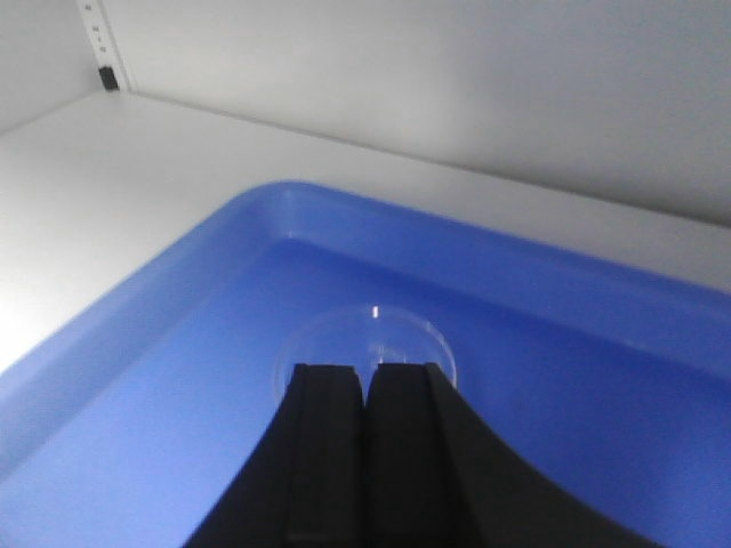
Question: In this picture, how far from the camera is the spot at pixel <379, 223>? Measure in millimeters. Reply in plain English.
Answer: 325 millimetres.

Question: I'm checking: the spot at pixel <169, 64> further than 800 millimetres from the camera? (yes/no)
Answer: no

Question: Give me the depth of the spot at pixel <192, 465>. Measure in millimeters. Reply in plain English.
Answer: 242 millimetres or so.

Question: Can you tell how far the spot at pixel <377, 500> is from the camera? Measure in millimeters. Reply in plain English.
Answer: Roughly 75 millimetres from the viewpoint.

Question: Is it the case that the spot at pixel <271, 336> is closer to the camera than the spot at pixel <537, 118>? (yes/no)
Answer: yes

